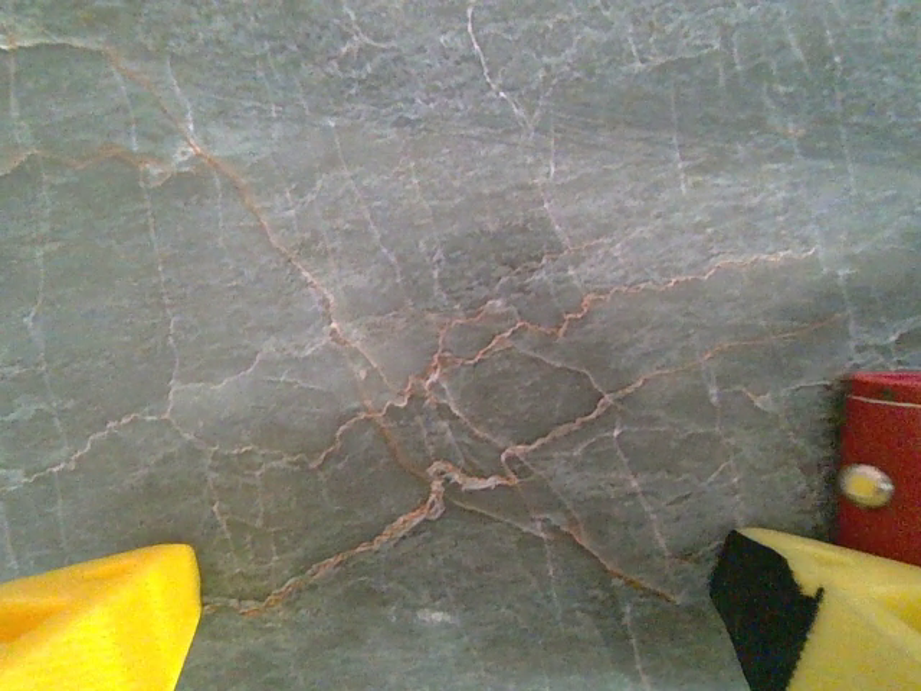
Q1. you're the gripper. is the red holder @ <881, 442> less than 0.1 metres from your fingertips? Yes or no?
A1. Yes

